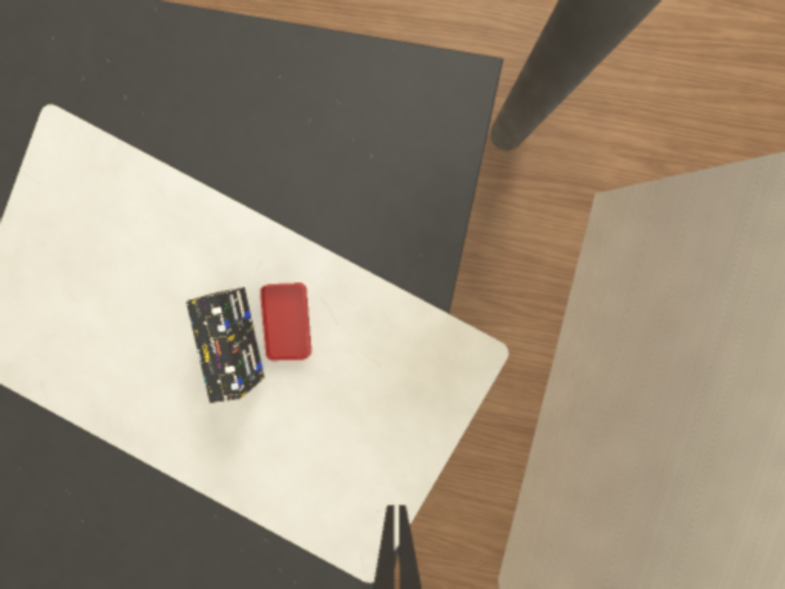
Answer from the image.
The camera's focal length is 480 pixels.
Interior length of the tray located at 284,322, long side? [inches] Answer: 3
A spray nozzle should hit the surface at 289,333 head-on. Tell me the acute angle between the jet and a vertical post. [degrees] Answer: 0
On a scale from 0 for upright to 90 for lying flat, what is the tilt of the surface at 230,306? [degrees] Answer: 0
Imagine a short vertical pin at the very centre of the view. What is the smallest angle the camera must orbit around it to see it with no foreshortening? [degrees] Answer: 80
